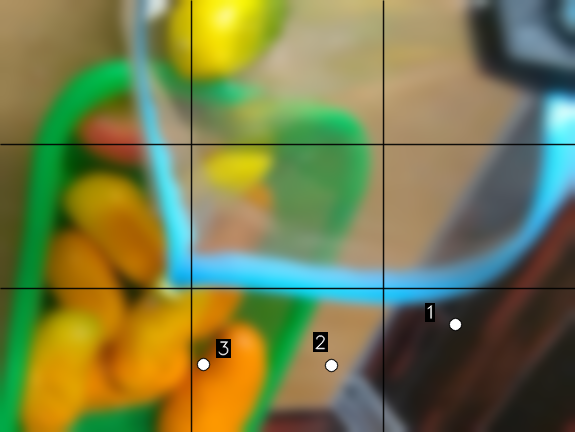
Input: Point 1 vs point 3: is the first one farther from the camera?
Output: Yes.
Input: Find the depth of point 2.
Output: 0.705 m.
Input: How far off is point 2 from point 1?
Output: 0.199 m.
